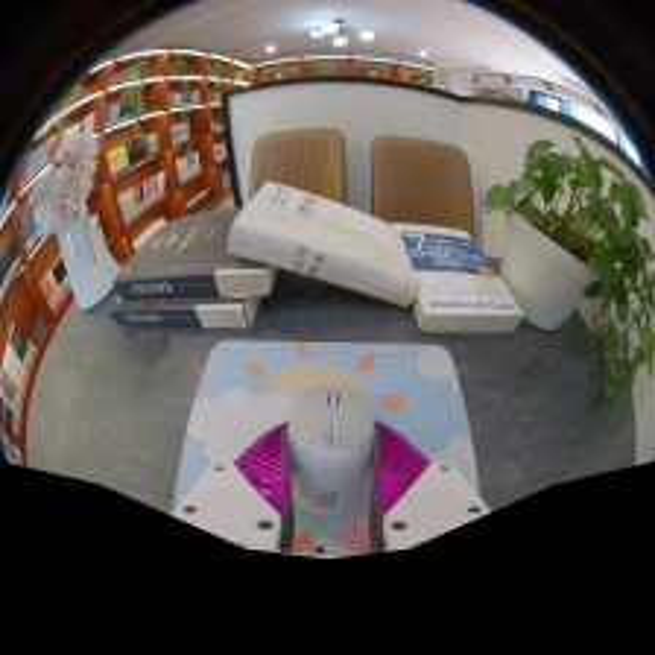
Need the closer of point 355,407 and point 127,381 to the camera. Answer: point 355,407
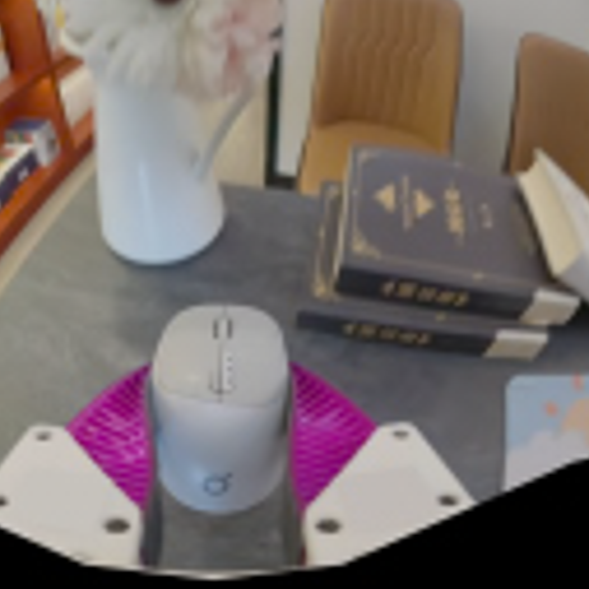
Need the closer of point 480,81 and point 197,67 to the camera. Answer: point 197,67
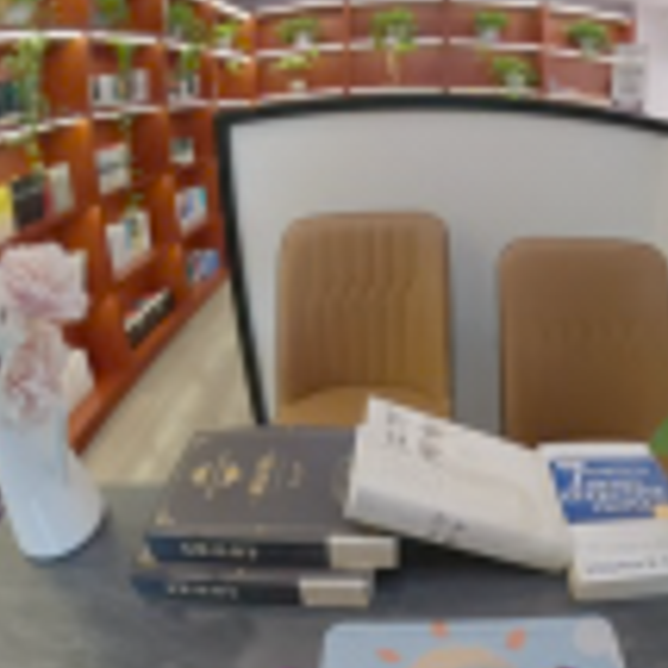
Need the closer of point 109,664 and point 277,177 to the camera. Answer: point 109,664
